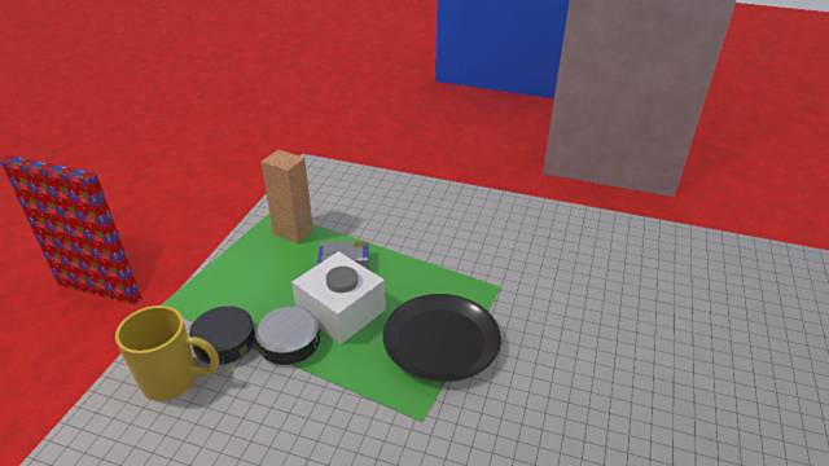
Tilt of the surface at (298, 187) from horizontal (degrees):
90°
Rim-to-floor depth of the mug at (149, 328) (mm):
95 millimeters
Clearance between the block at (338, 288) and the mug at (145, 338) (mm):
146 millimeters
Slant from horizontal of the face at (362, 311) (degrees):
90°
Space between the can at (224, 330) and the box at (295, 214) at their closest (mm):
188 millimeters
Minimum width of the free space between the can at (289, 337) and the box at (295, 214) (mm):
178 millimeters
